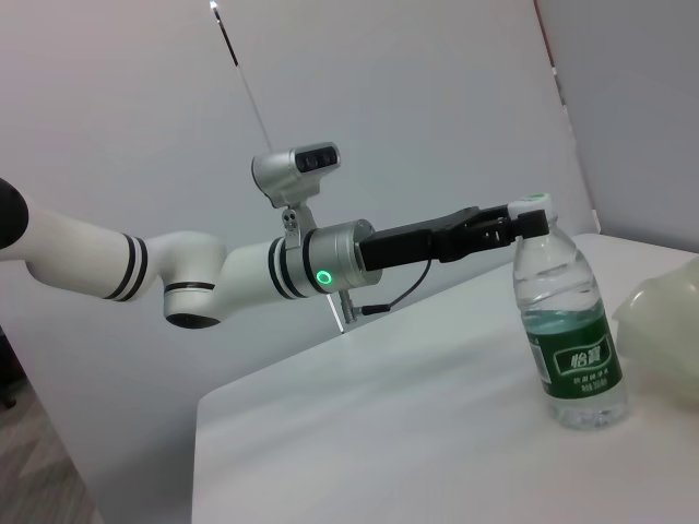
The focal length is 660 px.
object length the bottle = 0.182 m
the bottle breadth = 0.057 m
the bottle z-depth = 0.480 m
